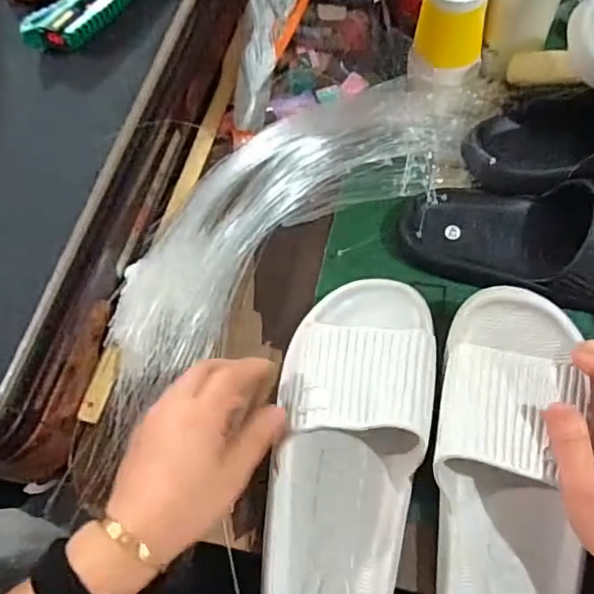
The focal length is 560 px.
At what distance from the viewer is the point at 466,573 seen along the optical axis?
37.0 centimetres

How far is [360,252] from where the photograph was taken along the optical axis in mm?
508

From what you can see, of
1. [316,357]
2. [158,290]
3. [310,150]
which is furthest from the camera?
[310,150]

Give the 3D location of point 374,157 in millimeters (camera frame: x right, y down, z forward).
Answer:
(74, -131, 535)

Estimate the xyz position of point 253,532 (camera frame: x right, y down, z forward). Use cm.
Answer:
(-3.2, 17.5, 41.3)

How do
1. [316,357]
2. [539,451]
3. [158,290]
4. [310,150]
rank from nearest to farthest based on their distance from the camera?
[539,451] → [316,357] → [158,290] → [310,150]

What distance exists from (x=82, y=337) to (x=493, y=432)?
0.305 metres

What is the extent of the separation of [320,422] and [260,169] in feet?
0.849

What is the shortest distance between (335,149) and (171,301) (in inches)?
8.21

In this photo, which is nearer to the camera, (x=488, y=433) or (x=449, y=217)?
(x=488, y=433)

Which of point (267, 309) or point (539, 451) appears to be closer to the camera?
point (539, 451)

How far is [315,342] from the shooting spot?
1.412 ft

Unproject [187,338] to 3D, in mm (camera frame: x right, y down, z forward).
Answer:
(-89, 35, 473)

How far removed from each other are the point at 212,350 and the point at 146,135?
0.593 feet

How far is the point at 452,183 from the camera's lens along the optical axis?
52.5 centimetres

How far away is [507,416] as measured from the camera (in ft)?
1.191

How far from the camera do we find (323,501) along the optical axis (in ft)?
1.304

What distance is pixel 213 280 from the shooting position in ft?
1.619

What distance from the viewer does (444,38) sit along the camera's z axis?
540 mm

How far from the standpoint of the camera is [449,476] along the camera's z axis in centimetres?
38.2

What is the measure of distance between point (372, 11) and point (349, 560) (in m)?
0.524

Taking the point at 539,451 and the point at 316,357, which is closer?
the point at 539,451

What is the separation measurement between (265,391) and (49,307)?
0.555ft
